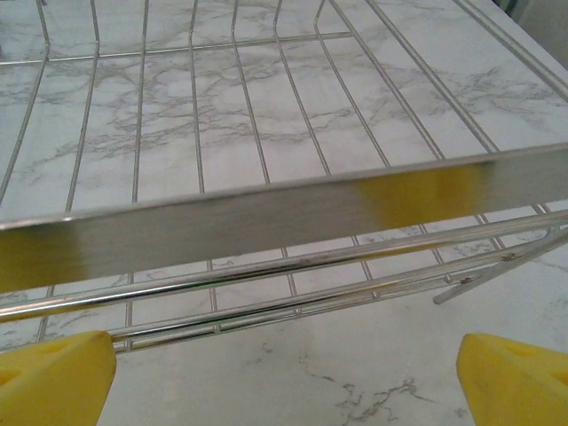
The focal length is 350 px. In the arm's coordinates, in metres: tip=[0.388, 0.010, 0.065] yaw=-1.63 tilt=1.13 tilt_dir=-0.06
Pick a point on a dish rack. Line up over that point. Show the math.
Dish rack: at (66, 226)
Where the gripper would land: (284, 396)
Error right in the image: about -0.034 m
Error up in the image: about 0.000 m
Image right, in the arm's axes = (cos(yaw), sin(yaw)) = (cos(-1.63), sin(-1.63)) = (-0.059, -0.998)
Image up, in the arm's axes = (-sin(yaw), cos(yaw)) = (0.998, -0.059)
Move = error right * image right + error up * image up = -0.034 * (-0.059, -0.998) + 0.000 * (0.998, -0.059) = (0.002, 0.034) m
Goal = tip + move = (0.388, 0.010) + (0.002, 0.034) = (0.390, 0.044) m
Distance to move = sqrt(0.002^2 + 0.034^2) = 0.034 m
Already lined up (within 0.02 m)? 0.034 >= 0.02, so no
